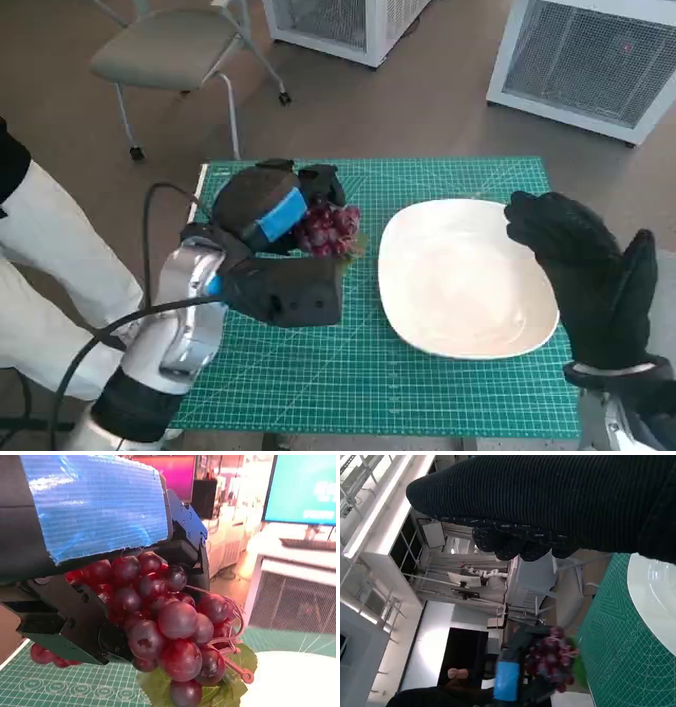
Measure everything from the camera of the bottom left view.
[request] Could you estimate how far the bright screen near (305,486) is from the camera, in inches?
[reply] Somewhere near 40.4in.
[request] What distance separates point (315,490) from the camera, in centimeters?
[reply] Point (315,490) sits about 101.6cm away.
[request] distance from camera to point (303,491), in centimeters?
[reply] I'd estimate 103.5cm.
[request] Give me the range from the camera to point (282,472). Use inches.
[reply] 41.0in or so.
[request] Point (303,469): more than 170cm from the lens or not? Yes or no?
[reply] No.
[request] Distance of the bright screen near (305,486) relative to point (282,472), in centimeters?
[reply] Around 13.1cm, point to point.
